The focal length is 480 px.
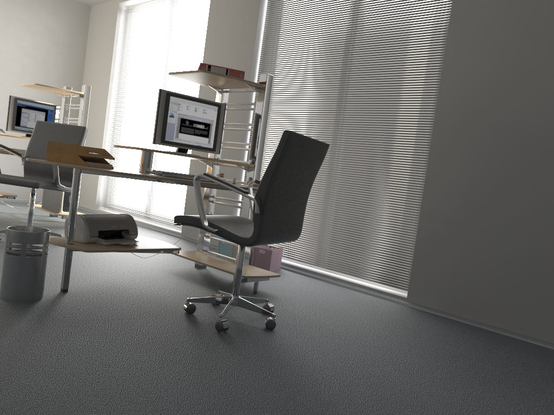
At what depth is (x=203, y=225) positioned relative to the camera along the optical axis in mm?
2473

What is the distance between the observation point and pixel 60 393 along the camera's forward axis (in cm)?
160

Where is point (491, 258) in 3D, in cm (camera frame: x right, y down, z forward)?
(145, 34, 323)

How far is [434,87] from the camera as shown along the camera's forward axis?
363 centimetres

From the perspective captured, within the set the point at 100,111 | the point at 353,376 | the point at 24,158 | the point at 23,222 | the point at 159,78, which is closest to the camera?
the point at 353,376

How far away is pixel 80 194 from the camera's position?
7.09 m

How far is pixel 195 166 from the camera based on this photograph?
5.36 meters

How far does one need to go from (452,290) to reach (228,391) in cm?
215

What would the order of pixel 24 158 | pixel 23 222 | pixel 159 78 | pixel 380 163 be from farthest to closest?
pixel 159 78 → pixel 23 222 → pixel 24 158 → pixel 380 163

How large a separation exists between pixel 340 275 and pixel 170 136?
1.90 metres

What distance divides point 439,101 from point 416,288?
139cm

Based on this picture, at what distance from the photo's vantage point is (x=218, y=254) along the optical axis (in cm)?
381

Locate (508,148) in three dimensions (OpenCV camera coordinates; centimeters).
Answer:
(154, -39, 319)

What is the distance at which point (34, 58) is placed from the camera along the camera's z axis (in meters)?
6.66

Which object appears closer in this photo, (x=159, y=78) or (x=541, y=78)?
(x=541, y=78)

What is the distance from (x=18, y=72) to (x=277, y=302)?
18.0 feet

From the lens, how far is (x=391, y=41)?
3886 mm

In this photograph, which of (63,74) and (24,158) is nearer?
(24,158)

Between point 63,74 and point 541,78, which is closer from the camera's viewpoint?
point 541,78

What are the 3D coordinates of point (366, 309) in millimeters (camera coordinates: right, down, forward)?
(618, 704, 3313)

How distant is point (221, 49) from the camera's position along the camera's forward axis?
5155 mm

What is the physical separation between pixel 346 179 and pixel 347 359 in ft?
6.83

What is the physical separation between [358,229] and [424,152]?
32.8 inches
